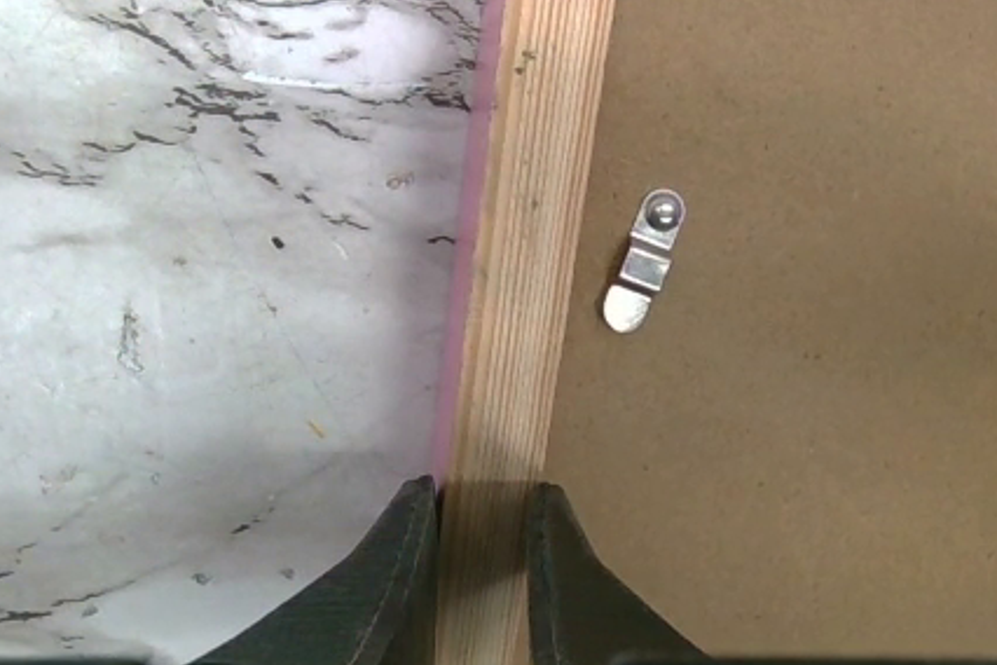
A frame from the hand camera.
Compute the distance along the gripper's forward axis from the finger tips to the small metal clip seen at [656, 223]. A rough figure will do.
Around 4 centimetres to go.
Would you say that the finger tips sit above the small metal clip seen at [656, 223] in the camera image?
No.
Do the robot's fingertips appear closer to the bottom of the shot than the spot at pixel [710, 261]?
Yes.
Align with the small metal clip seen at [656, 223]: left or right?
Hmm, right.
